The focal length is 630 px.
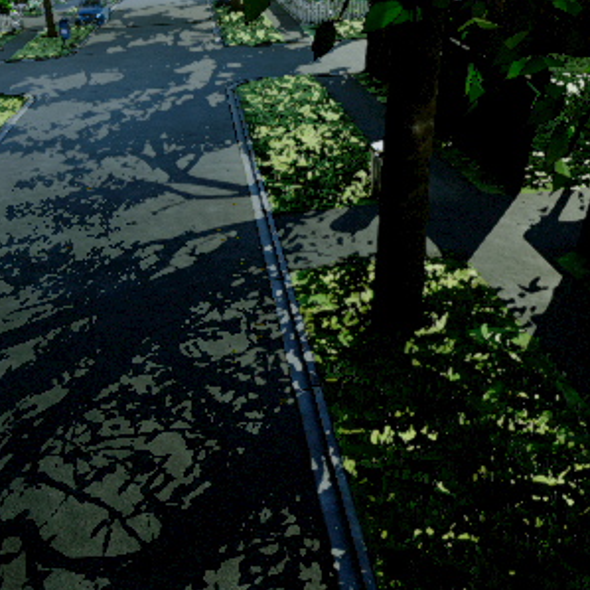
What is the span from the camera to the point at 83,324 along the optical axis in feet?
28.7

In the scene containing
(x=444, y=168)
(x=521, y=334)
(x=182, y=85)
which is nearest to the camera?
(x=521, y=334)

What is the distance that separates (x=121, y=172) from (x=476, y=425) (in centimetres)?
1013

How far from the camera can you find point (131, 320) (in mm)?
8919

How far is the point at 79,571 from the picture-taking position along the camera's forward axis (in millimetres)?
5352

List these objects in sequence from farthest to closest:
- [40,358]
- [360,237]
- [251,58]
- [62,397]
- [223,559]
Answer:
[251,58], [360,237], [40,358], [62,397], [223,559]

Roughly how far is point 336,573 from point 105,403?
3.29m

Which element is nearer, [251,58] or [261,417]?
[261,417]

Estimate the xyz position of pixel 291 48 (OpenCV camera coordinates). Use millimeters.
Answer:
(-352, -10559, 27774)

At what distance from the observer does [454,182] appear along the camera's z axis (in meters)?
13.6

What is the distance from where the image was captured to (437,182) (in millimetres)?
13589

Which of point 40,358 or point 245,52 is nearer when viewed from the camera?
point 40,358

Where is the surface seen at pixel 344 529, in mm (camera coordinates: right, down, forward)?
(419, 2199, 6087)

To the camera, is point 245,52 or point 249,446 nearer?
point 249,446

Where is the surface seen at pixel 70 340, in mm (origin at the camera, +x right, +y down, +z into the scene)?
(-3147, 636, 8396)

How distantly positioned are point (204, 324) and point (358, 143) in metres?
8.33

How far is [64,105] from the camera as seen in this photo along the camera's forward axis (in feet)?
65.0

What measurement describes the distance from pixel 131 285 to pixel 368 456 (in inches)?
189

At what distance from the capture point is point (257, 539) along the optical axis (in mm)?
5863

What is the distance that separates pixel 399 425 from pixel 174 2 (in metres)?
44.8

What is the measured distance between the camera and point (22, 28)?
115ft

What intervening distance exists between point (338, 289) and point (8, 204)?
7.45 meters

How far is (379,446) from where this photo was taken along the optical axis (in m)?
6.86
